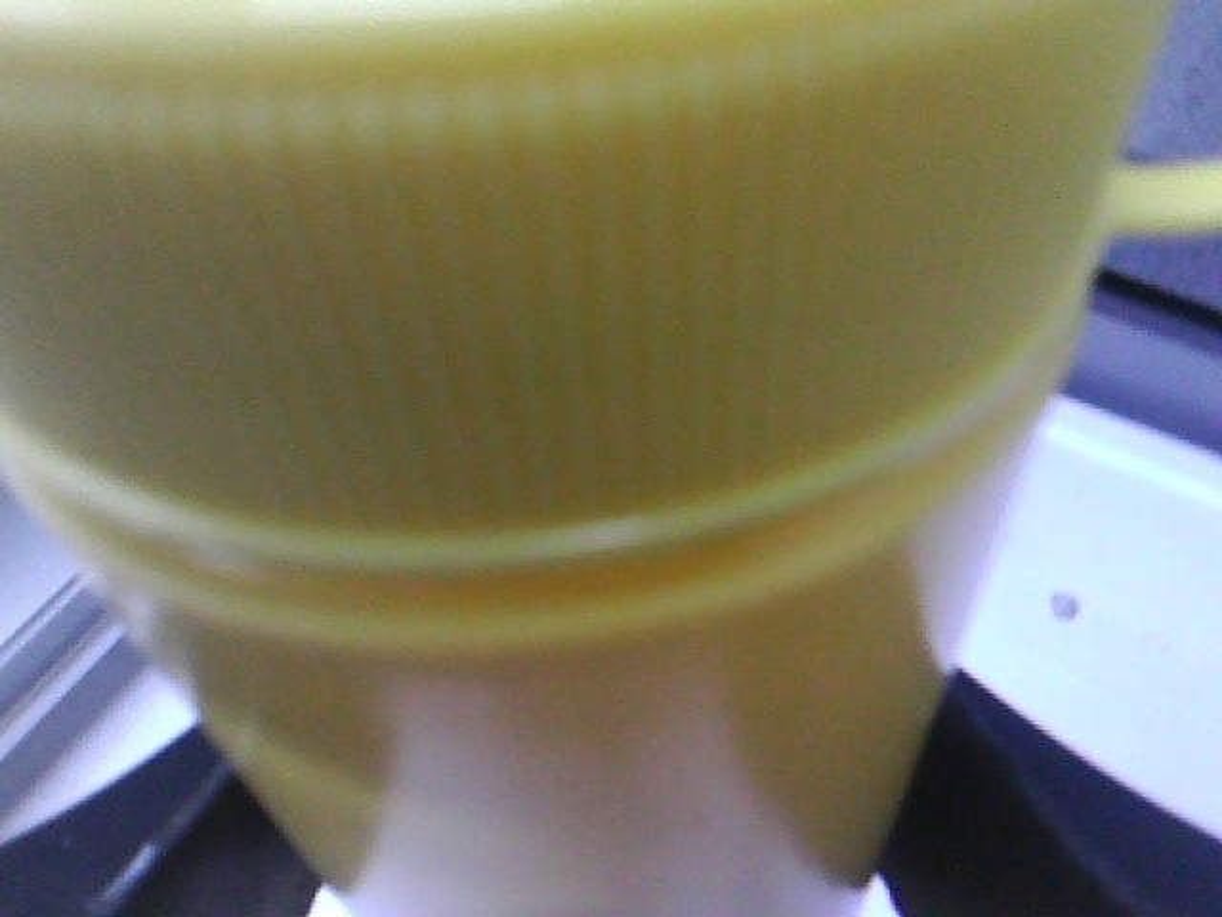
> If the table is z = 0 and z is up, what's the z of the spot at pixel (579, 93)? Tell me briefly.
Its height is 21 cm.
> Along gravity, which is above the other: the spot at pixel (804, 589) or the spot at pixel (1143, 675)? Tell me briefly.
The spot at pixel (804, 589) is higher.
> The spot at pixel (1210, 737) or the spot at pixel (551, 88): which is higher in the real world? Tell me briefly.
The spot at pixel (551, 88) is higher.
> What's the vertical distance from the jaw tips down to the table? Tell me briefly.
The tips are 13 cm up.
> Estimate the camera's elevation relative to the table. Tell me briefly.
It's 24 cm up.
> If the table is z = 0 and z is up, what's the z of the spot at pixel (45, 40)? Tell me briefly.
It's 20 cm up.
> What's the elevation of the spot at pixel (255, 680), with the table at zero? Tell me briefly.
Its height is 17 cm.
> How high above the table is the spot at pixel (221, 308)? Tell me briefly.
Its height is 19 cm.
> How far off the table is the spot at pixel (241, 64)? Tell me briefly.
It's 21 cm up.
